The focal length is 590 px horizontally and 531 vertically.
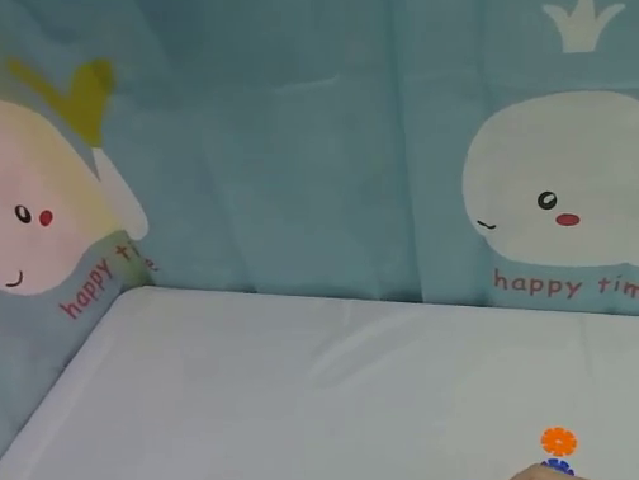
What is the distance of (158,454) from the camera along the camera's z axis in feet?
1.912

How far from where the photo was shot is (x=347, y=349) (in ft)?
2.189

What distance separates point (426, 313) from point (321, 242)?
0.159 meters

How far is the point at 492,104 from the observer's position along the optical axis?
0.500 meters

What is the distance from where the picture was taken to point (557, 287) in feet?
2.037

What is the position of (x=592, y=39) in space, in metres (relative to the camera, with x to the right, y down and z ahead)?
(0.202, -0.162, 0.441)

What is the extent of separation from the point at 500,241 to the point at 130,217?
0.403m

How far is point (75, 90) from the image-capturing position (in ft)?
1.935

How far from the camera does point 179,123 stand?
58.8cm

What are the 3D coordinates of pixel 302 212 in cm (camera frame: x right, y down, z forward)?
(-1.5, -2.9, 63.5)

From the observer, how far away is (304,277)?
70.9 centimetres

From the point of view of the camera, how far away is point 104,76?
0.572 metres

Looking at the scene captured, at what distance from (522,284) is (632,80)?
260 millimetres

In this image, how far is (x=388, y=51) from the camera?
0.491m

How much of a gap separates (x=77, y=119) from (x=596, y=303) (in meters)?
0.566

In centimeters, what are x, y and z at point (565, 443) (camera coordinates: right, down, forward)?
(22.8, 20.9, 50.2)

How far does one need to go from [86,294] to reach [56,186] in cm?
14.0
